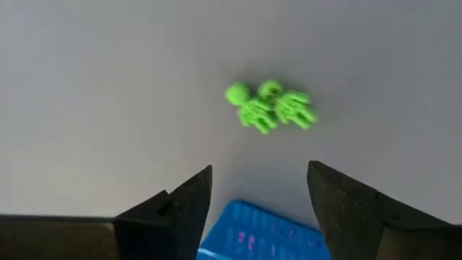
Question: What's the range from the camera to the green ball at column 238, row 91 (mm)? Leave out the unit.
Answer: 134

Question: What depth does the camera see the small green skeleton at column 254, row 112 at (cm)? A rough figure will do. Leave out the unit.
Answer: 14

